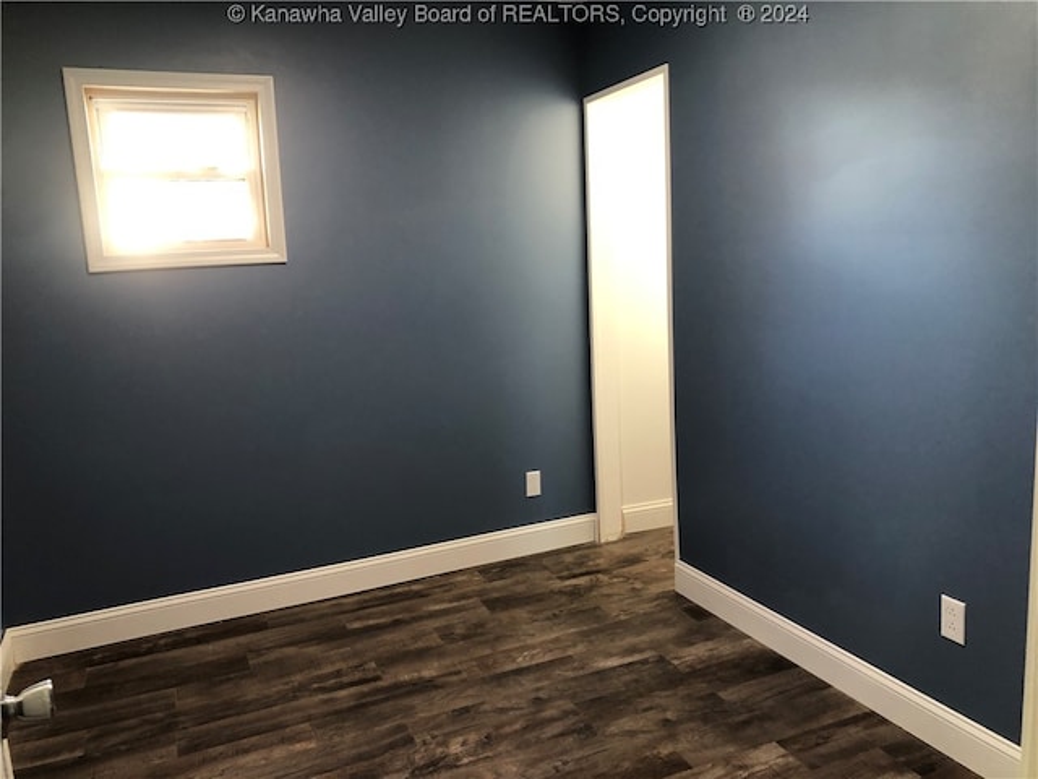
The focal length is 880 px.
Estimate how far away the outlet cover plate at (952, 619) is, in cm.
235.7
